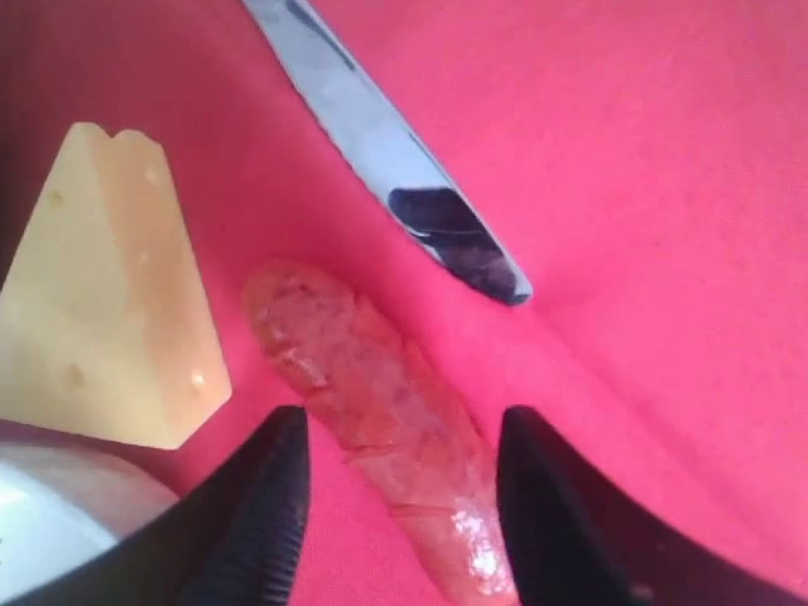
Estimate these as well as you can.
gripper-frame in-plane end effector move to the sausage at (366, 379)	7 mm left / 4 mm up
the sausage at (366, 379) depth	134 mm
